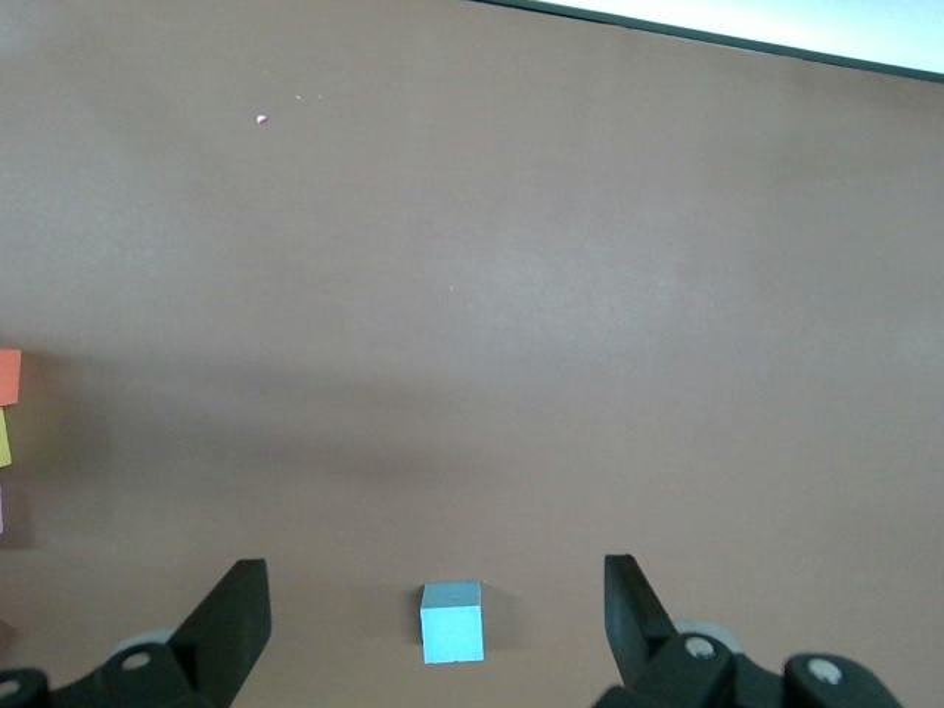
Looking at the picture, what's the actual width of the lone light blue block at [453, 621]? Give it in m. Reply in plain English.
The lone light blue block at [453, 621] is roughly 0.064 m across.
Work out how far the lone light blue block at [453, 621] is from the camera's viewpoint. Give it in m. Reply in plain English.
In this image, the depth of the lone light blue block at [453, 621] is roughly 0.576 m.
